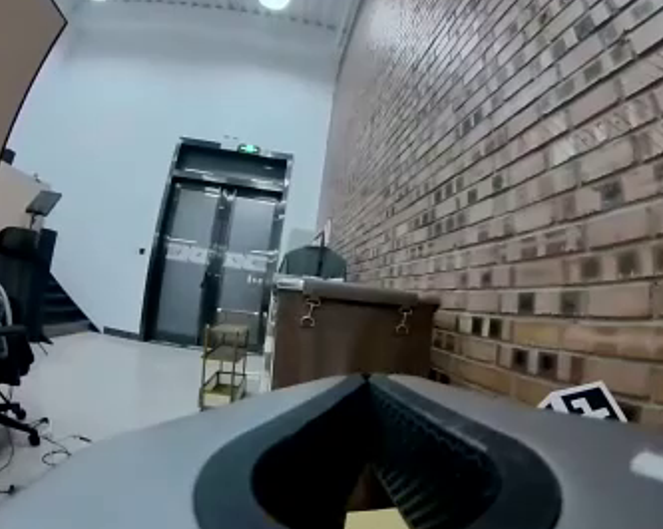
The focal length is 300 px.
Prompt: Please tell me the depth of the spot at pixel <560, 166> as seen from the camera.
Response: ~48.4 cm

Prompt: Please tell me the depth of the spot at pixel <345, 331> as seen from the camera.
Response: ~68.3 cm

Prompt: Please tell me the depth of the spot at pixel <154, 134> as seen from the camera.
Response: ~404.6 cm

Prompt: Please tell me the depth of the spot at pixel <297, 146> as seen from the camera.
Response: ~451.4 cm

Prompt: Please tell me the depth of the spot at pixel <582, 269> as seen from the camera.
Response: ~43.1 cm

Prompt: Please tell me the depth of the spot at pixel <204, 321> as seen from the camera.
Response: ~415.5 cm

